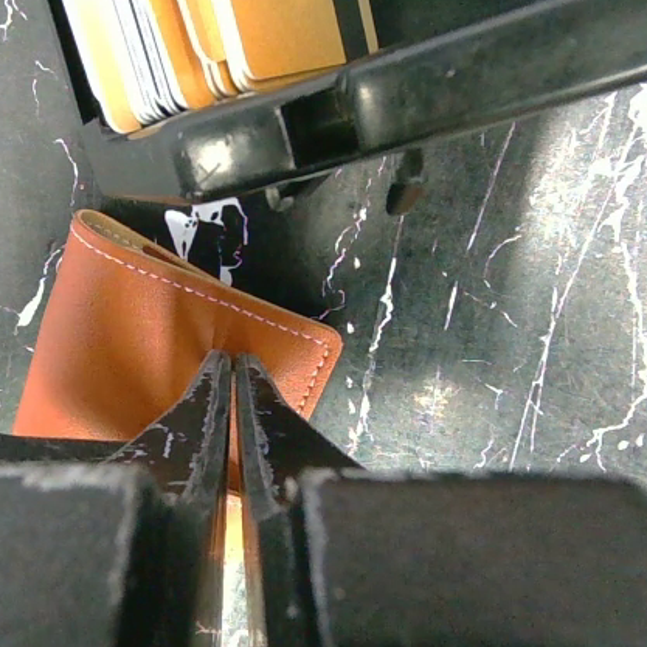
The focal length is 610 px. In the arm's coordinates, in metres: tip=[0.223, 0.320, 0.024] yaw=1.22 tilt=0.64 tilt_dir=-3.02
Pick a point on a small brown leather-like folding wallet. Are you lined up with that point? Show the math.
Small brown leather-like folding wallet: pixel (134, 317)
Where the gripper would land if it went straight down: (253, 349)
Offset right in the picture: about -0.026 m
Offset up in the picture: about 0.012 m
Picture right, in the arm's axes = (cos(yaw), sin(yaw)) = (cos(1.22), sin(1.22)) = (0.344, 0.939)
Picture up, in the arm's axes = (-sin(yaw), cos(yaw)) = (-0.939, 0.344)
Move = offset right * picture right + offset up * picture up = -0.026 * (0.344, 0.939) + 0.012 * (-0.939, 0.344) = (-0.020, -0.020) m
New position = tip + move = (0.223, 0.320) + (-0.020, -0.020) = (0.203, 0.300) m
Length of the move = sqrt((-0.020)^2 + (-0.020)^2) = 0.028 m
Lined up (within 0.02 m)? 0.028 >= 0.02, so no
